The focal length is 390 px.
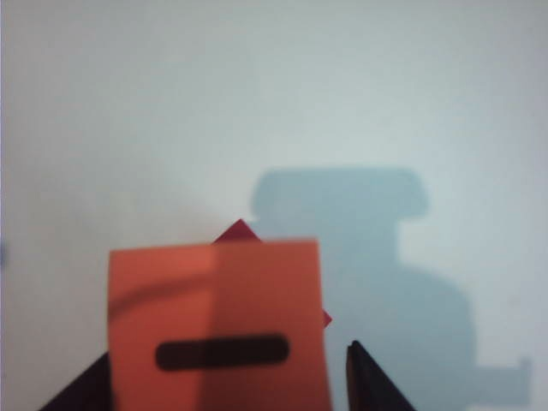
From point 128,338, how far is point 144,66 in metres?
0.17

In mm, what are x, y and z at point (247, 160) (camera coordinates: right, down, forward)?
(-16, -23, 202)

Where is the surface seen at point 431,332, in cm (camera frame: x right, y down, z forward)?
(7.0, 5.9, 18.0)

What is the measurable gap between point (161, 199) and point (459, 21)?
0.597 feet

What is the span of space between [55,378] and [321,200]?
0.16 meters

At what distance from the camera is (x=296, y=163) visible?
20.0cm

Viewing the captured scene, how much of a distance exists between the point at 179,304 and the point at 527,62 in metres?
0.21

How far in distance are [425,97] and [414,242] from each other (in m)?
0.07

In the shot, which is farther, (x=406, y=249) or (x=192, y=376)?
(x=406, y=249)

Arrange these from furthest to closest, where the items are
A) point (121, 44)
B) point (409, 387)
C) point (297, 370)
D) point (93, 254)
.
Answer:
point (121, 44) > point (93, 254) > point (409, 387) > point (297, 370)

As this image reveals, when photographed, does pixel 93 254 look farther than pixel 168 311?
Yes

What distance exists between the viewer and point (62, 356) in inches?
7.55

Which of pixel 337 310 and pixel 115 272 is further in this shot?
pixel 337 310

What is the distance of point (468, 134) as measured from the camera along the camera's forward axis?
19.5 cm

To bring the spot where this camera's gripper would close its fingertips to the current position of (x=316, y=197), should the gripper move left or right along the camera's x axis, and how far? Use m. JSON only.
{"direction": "right", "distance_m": 0.028}

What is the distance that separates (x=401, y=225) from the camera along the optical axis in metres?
0.19

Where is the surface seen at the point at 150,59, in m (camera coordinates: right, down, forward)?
(-0.072, -0.081, 0.218)

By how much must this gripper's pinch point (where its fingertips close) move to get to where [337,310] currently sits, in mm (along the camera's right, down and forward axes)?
(37, 13, 89)

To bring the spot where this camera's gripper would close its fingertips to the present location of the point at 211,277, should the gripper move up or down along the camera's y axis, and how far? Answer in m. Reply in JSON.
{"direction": "up", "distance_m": 0.020}

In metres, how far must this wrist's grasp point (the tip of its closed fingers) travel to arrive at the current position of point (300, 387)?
0.02

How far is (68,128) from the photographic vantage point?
21.5cm

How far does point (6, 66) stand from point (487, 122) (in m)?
0.27

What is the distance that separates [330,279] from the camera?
7.40 inches

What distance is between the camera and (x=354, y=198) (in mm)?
194

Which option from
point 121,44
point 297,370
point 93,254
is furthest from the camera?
point 121,44

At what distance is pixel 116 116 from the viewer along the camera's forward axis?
21.3cm

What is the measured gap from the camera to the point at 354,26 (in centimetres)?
21.1
